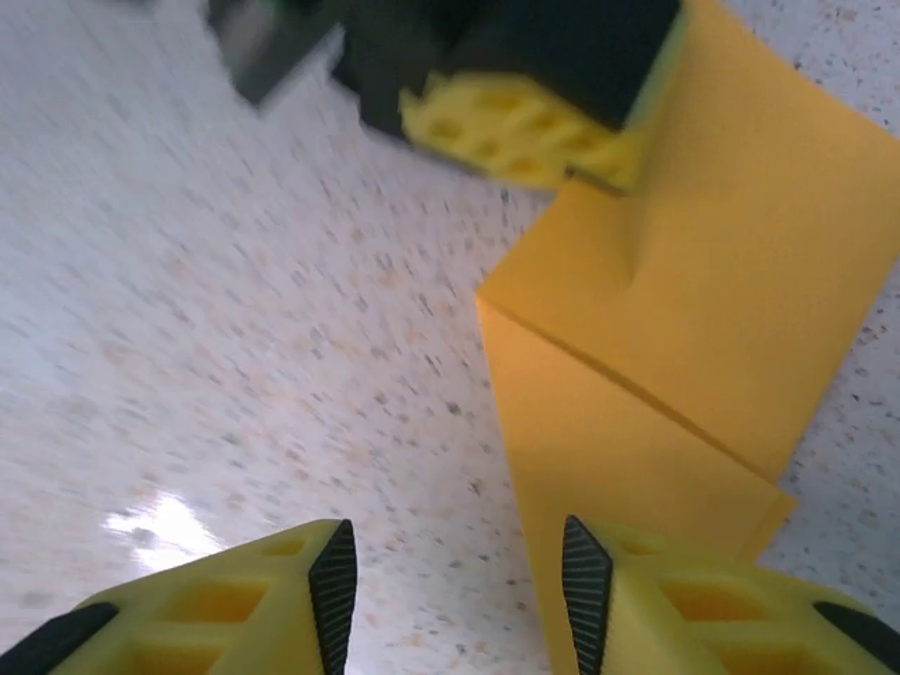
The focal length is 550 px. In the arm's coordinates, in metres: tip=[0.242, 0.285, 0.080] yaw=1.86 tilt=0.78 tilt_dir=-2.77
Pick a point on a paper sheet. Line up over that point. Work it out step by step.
Paper sheet: at (703, 281)
Going straight down, the gripper lands at: (479, 537)
Offset right in the picture ≈ 0.066 m
Offset up in the picture ≈ 0.069 m
Picture right, in the arm's axes = (cos(yaw), sin(yaw)) = (cos(1.86), sin(1.86)) = (-0.285, 0.958)
Picture up, in the arm's axes = (-sin(yaw), cos(yaw)) = (-0.958, -0.285)
Move = offset right × picture right + offset up × picture up = 0.066 × (-0.285, 0.958) + 0.069 × (-0.958, -0.285) = (-0.085, 0.044) m
New position = tip + move = (0.242, 0.285) + (-0.085, 0.044) = (0.157, 0.329) m
Length of the move = √((-0.085)² + 0.044²) = 0.096 m
Lined up before the move (within 0.02 m)? 0.096 ≥ 0.02, so no
